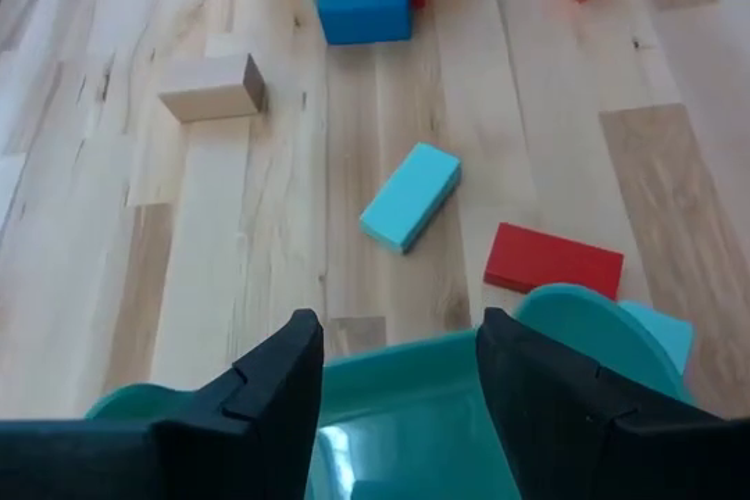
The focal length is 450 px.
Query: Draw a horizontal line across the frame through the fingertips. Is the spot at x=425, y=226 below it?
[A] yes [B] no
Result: B
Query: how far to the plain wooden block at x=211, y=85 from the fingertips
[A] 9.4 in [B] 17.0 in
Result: A
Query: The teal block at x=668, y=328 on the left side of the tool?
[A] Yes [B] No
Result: B
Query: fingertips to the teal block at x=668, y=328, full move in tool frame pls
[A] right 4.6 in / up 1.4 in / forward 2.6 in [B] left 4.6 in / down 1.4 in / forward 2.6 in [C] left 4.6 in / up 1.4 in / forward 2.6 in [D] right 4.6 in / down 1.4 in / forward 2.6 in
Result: D
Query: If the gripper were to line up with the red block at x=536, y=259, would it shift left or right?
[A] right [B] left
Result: A
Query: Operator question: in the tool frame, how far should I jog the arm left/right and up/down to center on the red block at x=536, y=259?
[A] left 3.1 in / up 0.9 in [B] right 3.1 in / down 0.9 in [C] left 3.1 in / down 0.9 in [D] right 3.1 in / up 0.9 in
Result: B
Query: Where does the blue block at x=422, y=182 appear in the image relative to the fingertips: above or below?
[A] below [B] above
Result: B
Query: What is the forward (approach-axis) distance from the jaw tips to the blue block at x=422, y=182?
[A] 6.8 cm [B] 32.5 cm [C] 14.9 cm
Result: C
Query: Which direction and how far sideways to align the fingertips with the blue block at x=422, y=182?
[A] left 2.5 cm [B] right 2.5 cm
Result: B
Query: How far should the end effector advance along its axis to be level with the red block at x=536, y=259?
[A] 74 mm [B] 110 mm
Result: B
